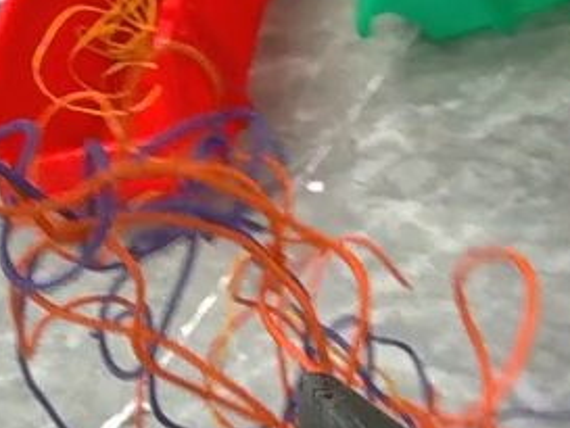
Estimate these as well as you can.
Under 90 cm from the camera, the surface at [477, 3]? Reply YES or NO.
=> YES
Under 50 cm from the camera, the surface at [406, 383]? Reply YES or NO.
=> YES
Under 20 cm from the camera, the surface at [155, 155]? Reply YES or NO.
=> NO
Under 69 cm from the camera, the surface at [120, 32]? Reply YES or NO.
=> YES
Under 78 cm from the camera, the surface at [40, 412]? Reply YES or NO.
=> YES
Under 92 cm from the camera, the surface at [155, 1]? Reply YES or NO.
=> YES
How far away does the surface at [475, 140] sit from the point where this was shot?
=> About 38.6 cm from the camera.
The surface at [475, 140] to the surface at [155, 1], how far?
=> Looks like 21.6 cm.
